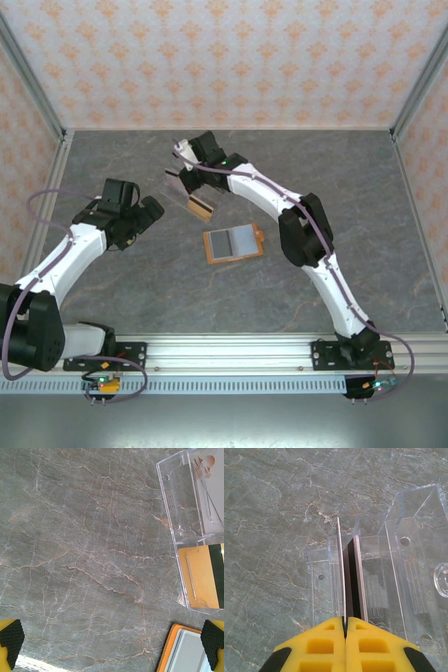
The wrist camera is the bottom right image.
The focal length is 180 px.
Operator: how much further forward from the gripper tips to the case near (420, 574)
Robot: Around 3.5 inches
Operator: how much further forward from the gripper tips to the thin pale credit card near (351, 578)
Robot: Around 1.2 inches
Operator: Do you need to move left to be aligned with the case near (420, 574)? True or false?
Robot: False
